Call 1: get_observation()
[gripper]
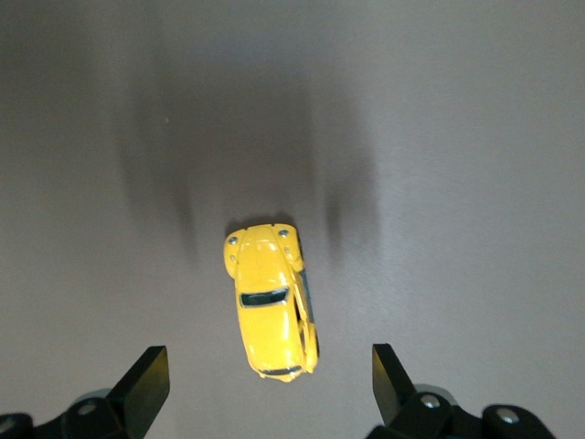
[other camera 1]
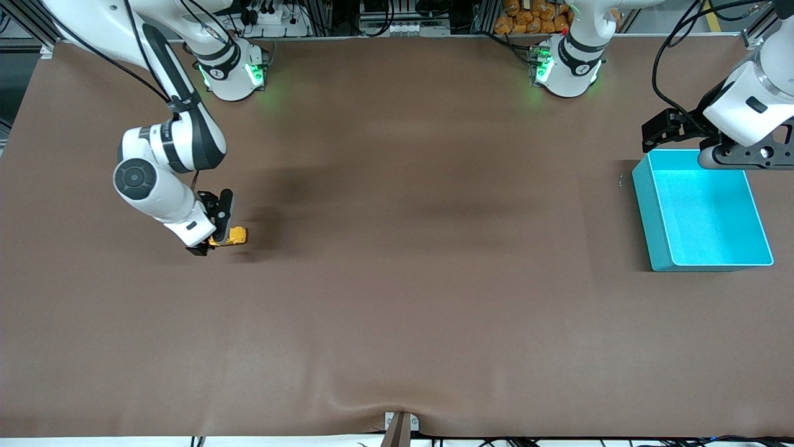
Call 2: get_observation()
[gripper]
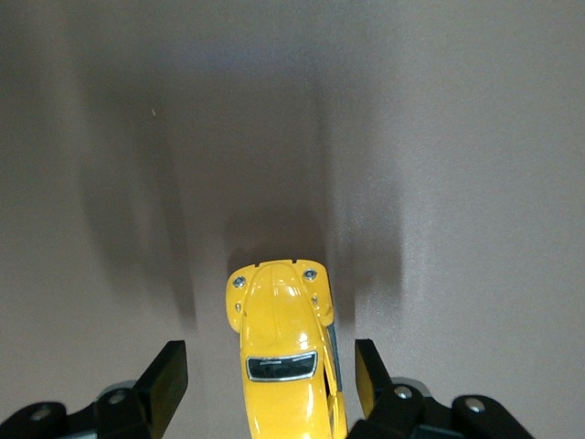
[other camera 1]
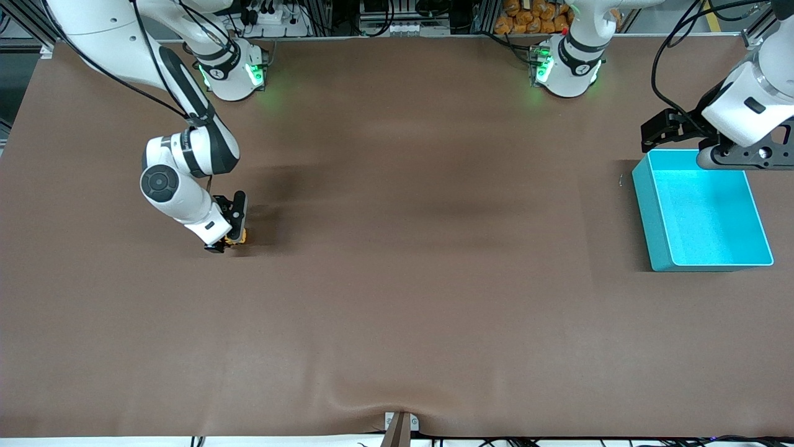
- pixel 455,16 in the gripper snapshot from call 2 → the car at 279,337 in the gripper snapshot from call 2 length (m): 0.144
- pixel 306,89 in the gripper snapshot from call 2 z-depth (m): 0.149
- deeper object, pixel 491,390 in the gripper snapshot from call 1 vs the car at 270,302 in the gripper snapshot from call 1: pixel 491,390 in the gripper snapshot from call 1
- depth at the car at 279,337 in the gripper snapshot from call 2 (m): 0.134
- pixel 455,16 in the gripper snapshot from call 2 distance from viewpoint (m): 0.140
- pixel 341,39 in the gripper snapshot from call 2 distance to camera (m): 0.144
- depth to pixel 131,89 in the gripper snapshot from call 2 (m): 0.153
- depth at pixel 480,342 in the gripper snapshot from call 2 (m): 0.165
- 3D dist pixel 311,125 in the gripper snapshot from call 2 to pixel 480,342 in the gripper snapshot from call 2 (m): 0.127
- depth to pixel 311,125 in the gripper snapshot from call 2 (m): 0.151
